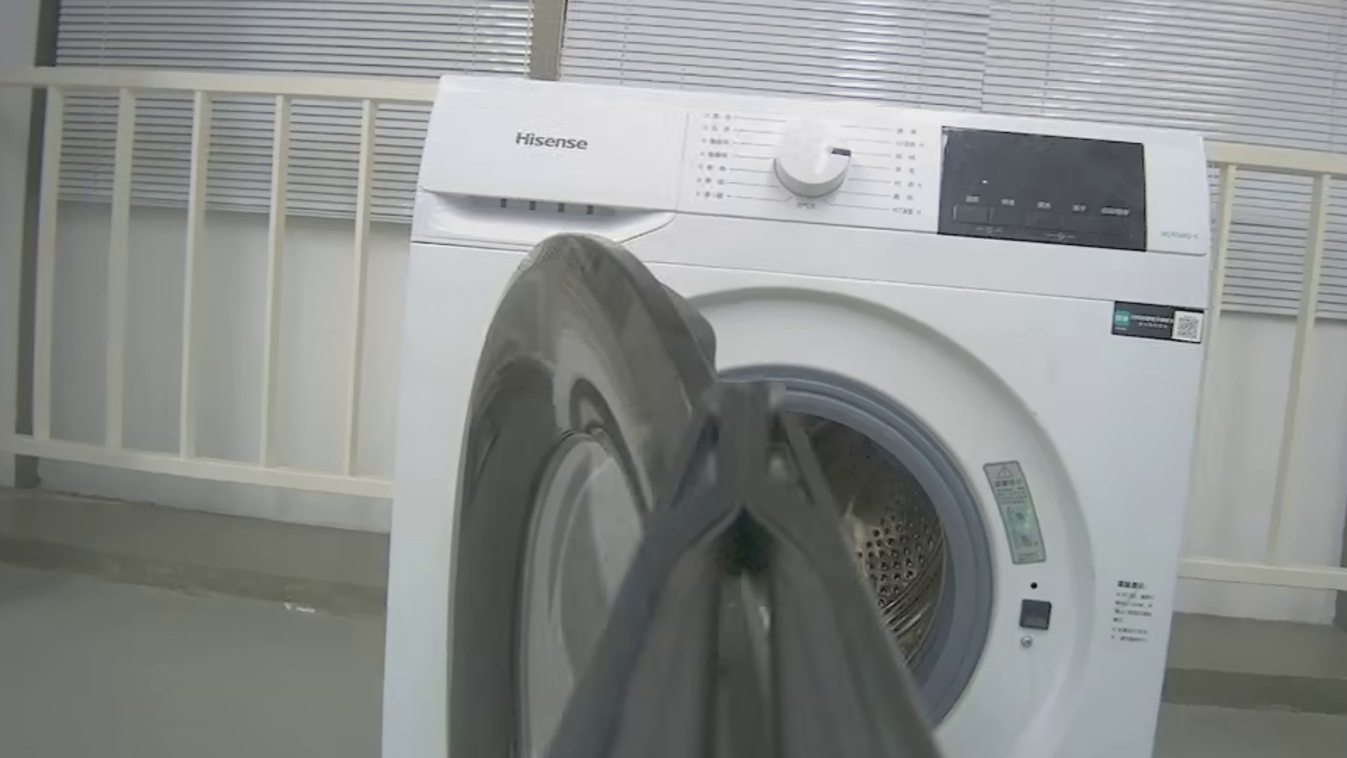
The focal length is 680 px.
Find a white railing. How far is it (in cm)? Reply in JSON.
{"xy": [1242, 159], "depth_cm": 104.6}
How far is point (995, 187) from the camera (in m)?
0.503
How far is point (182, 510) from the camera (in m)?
1.261
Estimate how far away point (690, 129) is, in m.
0.519
